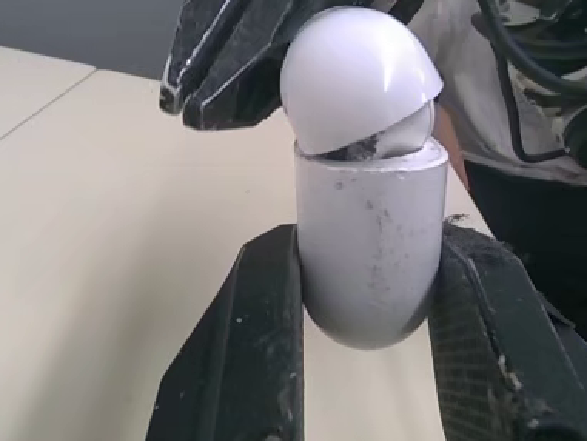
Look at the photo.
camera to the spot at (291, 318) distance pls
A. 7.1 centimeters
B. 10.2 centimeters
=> A
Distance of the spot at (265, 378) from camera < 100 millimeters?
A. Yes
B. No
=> A
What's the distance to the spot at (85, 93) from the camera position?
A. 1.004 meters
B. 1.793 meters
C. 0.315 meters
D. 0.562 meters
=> D
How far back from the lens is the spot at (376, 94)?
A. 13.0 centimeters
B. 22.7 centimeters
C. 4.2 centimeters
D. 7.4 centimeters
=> D
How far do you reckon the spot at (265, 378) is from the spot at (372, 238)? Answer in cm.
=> 2.3 centimeters
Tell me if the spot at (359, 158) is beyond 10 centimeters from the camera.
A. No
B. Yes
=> A
